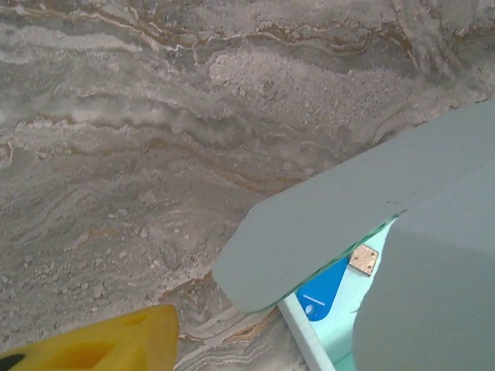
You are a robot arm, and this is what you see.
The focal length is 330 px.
how far forward along the approach axis is the little tan square relative to the finger tips
(Unit: inches) Number only. -> 4
does the gripper need to shift right to line up with the little tan square
Return a boolean. -> true
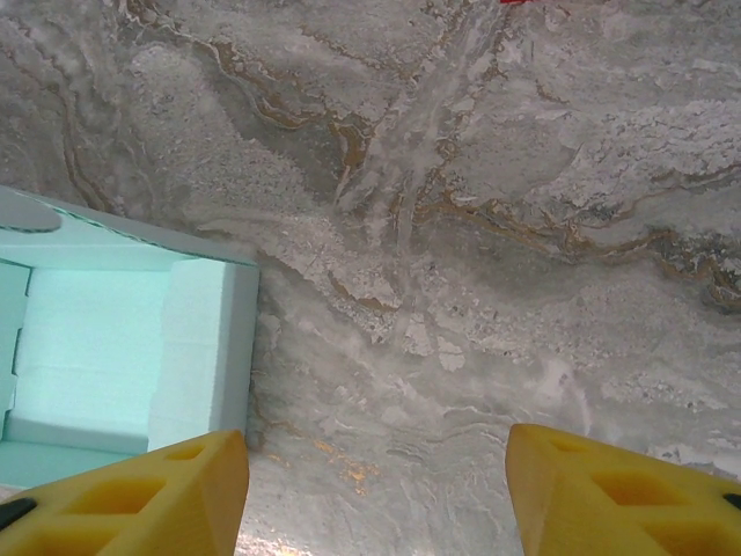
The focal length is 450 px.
how far forward along the approach axis is the paper box at (x=117, y=360) relative to the finger tips
(Unit: inches) Number only. -> 5
does the gripper need to shift right to line up with the paper box at (x=117, y=360)
Return a boolean. -> false
